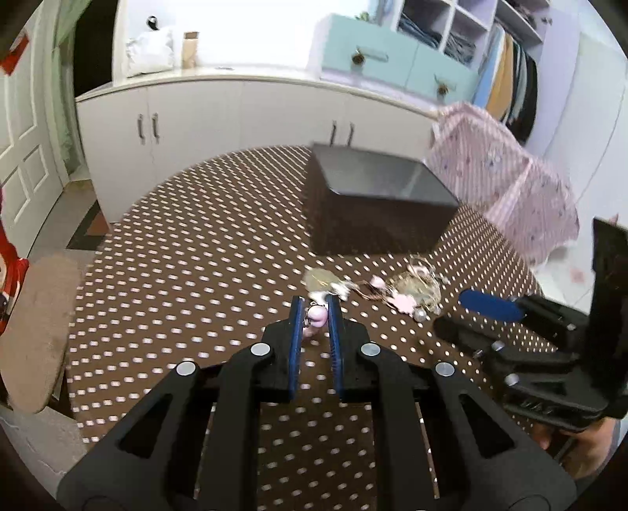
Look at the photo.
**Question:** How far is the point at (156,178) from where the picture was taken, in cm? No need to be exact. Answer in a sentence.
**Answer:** From the viewpoint of this photo, the point at (156,178) is 84 cm away.

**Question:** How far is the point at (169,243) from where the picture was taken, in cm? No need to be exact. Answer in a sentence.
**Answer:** From the viewpoint of this photo, the point at (169,243) is 19 cm away.

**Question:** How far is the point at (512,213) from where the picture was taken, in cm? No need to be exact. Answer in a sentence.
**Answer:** From the viewpoint of this photo, the point at (512,213) is 58 cm away.

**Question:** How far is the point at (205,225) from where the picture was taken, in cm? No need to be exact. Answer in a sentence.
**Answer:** From the viewpoint of this photo, the point at (205,225) is 22 cm away.

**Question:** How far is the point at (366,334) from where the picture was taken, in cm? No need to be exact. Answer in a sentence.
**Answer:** From the viewpoint of this photo, the point at (366,334) is 9 cm away.

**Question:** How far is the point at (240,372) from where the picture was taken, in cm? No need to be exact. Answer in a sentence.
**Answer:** From the viewpoint of this photo, the point at (240,372) is 6 cm away.

